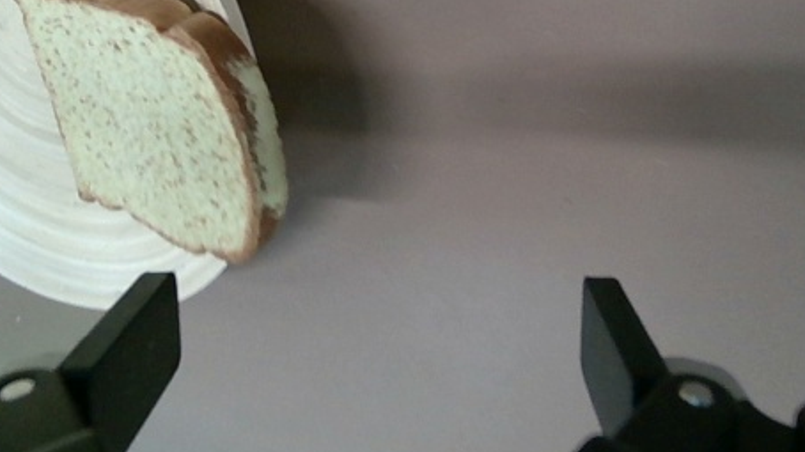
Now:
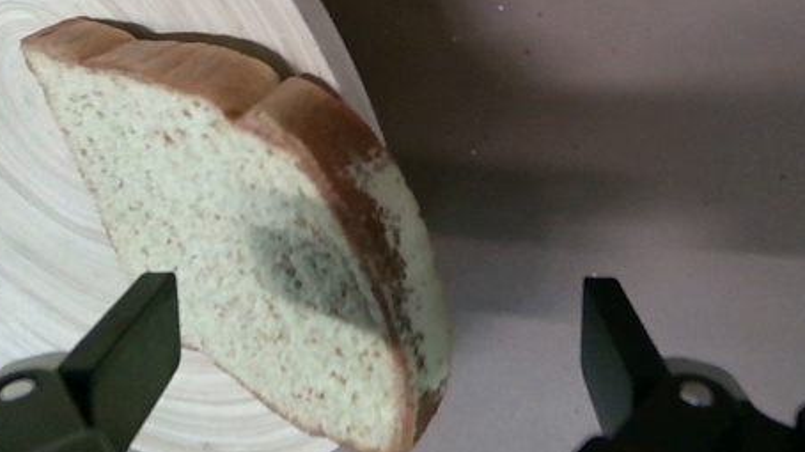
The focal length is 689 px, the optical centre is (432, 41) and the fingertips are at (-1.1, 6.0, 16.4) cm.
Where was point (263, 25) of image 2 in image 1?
out of view
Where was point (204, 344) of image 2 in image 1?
[125, 201]
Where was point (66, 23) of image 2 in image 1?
out of view
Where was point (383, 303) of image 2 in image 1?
[242, 144]
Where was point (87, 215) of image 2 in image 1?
[38, 117]
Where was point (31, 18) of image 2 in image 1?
out of view
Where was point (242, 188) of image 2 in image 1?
[163, 77]
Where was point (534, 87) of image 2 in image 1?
[358, 35]
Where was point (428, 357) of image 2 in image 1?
[268, 183]
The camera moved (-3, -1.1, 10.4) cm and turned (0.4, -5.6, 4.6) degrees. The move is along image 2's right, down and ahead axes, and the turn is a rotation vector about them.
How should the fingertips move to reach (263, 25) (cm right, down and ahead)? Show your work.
Same point in image 1: out of view, so can't triangulate
Depth ≈ 15.5 cm
Right of the camera = (x - centre x) × depth / focal length = (263 - 432) × 15.5 / 689 = -3.8 cm
Down from the camera = (y - centre y) × depth / focal length = (25 - 41) × 15.5 / 689 = -0.4 cm
From the fingertips = (right, down, depth) - fingertips = (-3.8, -0.4, 15.5) - (-1.1, 6.0, 16.4) = (-2.7, -6.4, -0.9) cm
Between the fingers? no
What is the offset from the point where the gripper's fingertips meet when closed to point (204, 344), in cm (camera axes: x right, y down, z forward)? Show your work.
Same point in image 1: (125, 201)
Lens distortion: small
With the camera's turn undone = (125, 201) rotated by (-0.4, 5.6, -4.6) degrees = (215, 221)
Parallax in y = 221 - 344 = -123 px
Pixels from centre = 221 - 41 = 180 px
Depth = (focal length × move down - pixels from centre × move ahead) / parallax = (689 × (-1.1) - 180 × 10.4) / (-123) = (-757.9 - 1872) / (-123) = -2629.9 / (-123) = 21.4 cm
Right of the camera = (x - centre x) × depth / focal length = (204 - 432) × 21.4 / 689 = -7.1 cm
Down from the camera = (y - centre y) × depth / focal length = (344 - 41) × 21.4 / 689 = 9.4 cm
From the fingertips = (right, down, depth) - fingertips = (-7.1, 9.4, 21.4) - (-1.1, 6.0, 16.4) = (-6.0, 3.4, 5.0) cm
Between the fingers? no
